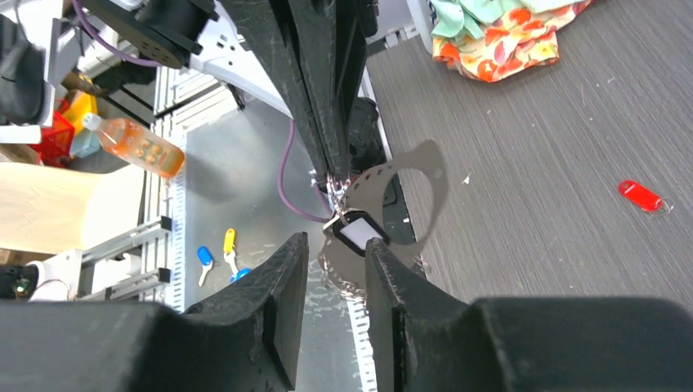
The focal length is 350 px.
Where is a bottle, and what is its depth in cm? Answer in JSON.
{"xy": [128, 140], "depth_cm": 69.7}
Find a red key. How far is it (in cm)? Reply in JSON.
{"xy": [643, 198], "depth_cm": 43.8}
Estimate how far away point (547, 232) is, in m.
0.472
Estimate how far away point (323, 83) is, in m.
0.151
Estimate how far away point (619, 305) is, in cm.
3.4
